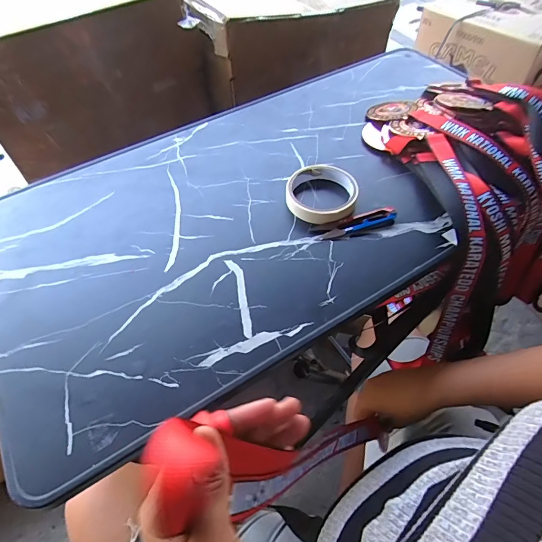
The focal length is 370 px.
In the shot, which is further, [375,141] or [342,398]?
[342,398]

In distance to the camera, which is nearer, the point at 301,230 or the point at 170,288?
the point at 170,288

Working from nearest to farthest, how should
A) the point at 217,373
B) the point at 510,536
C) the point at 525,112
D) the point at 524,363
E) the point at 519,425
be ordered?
the point at 510,536, the point at 519,425, the point at 217,373, the point at 524,363, the point at 525,112

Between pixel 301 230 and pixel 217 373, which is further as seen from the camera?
pixel 301 230

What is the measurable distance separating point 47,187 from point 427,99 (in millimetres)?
562

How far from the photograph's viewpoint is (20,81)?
0.592 m

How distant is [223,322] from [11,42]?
21.89 inches

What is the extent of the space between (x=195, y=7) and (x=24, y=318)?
0.637 meters

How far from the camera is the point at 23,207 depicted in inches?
18.75

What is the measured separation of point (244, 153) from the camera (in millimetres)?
530

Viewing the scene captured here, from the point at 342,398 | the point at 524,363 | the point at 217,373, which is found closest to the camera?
the point at 217,373

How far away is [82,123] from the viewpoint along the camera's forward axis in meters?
0.676

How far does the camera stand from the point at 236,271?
16.16 inches

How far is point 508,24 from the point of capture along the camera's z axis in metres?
1.043

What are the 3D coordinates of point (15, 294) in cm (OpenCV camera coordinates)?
(-27.7, 2.6, 39.9)

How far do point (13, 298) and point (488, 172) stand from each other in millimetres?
567

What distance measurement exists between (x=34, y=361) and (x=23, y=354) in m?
0.016

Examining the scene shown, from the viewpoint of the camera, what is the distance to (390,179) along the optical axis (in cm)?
49.5

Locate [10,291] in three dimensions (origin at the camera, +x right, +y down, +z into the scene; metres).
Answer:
(-0.284, 0.022, 0.402)

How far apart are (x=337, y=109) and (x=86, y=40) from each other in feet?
1.417

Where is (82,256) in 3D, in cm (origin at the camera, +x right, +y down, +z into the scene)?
(-22.1, -1.7, 43.2)

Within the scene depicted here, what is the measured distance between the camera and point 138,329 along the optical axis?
1.219 feet

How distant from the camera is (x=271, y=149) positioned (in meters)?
0.540
